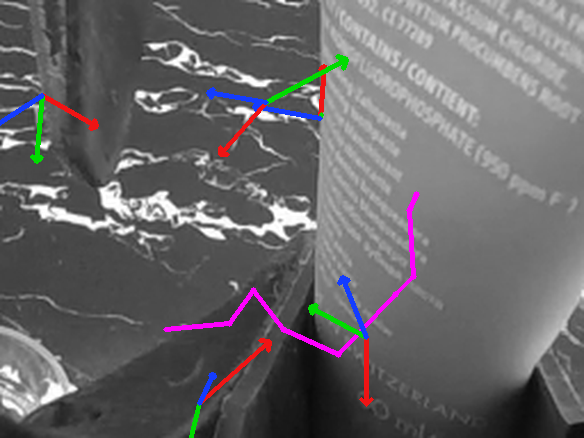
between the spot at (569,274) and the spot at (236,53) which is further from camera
The spot at (236,53).
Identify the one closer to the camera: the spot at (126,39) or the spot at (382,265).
The spot at (382,265).
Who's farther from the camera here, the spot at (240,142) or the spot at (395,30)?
The spot at (240,142).
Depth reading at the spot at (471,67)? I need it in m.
Approximately 0.068 metres.
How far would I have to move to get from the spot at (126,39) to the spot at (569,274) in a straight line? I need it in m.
Approximately 0.073 metres.
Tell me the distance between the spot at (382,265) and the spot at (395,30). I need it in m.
Approximately 0.026 metres.
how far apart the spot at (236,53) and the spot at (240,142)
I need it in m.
Approximately 0.091 metres.
